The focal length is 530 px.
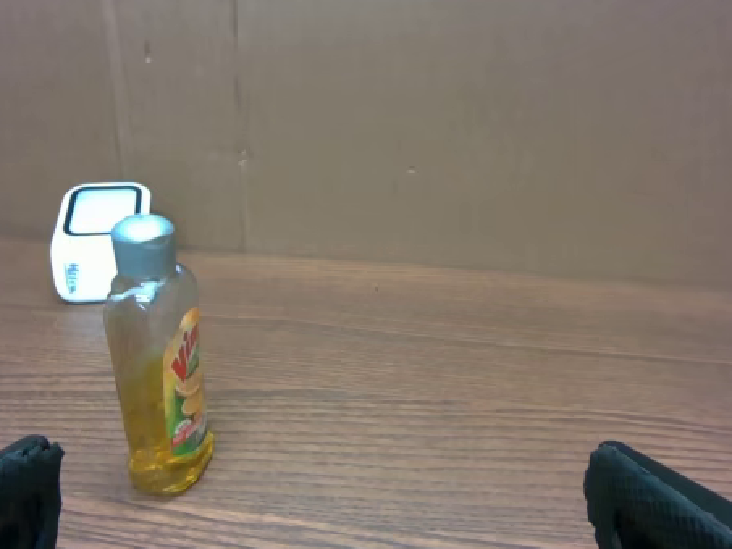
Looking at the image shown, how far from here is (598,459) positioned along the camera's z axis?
0.094 metres

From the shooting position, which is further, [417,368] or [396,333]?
[396,333]

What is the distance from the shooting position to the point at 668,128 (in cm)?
55.5

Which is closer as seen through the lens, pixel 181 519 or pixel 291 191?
pixel 181 519

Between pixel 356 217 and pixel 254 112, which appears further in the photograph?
pixel 356 217

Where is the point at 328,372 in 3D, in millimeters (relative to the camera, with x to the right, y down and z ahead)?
(-31, 80, 431)

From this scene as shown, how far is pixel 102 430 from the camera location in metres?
0.350

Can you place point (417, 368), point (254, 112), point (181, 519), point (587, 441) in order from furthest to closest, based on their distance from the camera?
point (254, 112), point (417, 368), point (587, 441), point (181, 519)

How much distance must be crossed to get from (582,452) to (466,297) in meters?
0.229

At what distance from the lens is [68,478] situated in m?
0.311

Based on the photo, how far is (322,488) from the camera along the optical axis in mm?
322

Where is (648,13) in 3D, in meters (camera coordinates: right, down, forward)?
(0.269, -0.249, 0.510)

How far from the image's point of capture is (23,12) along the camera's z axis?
1.767 ft

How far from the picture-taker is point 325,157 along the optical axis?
58.8cm

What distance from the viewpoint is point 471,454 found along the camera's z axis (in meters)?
0.358

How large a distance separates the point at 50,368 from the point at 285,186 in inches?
12.26

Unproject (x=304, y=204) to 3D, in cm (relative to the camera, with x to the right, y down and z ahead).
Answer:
(-7.3, -8.3, 61.4)

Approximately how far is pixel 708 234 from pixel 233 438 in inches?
21.86

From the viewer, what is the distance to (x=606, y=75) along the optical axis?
1.759 feet

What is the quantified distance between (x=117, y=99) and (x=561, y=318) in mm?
536

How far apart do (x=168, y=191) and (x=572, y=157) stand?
0.461 m

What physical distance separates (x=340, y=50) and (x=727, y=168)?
426 mm

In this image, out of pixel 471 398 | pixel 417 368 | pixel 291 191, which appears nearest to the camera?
pixel 471 398
